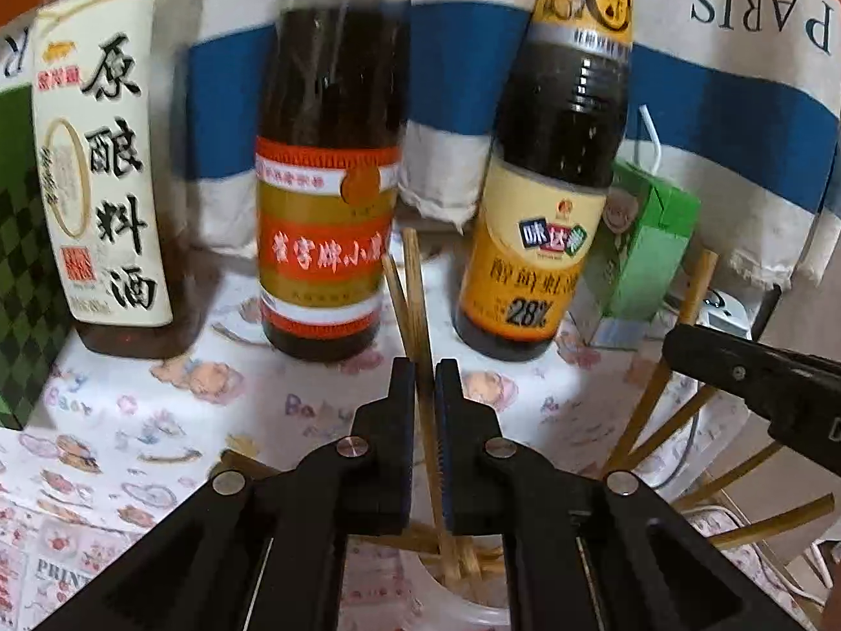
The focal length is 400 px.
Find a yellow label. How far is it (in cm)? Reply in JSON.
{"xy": [535, 255], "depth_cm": 17.4}
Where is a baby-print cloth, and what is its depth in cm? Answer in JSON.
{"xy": [118, 437], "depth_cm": 13.6}
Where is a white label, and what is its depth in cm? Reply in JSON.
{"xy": [99, 159], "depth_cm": 10.8}
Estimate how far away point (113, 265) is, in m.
0.129
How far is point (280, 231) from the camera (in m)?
0.151
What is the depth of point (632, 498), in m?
0.057
